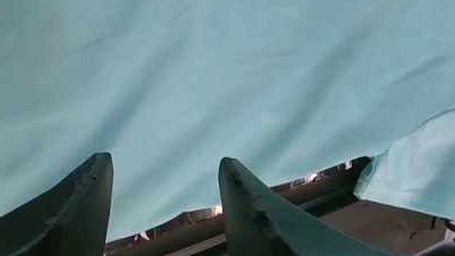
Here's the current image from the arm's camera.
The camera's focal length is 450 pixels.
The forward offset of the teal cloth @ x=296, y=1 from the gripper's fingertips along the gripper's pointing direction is 16.0 cm.
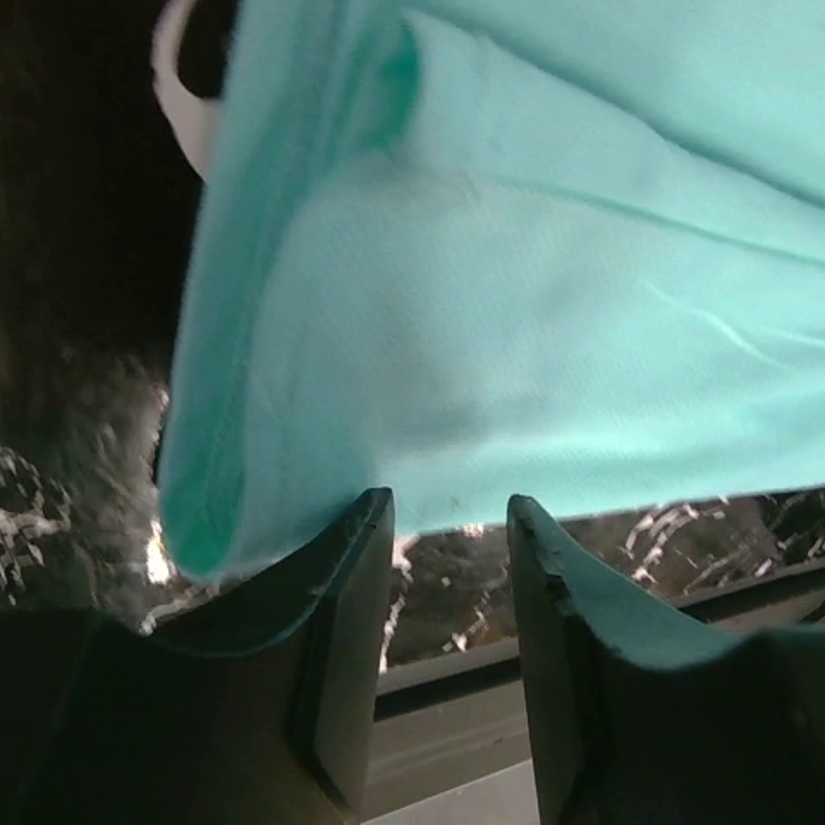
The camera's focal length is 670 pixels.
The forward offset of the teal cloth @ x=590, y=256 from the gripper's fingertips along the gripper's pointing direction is 2.7 cm.
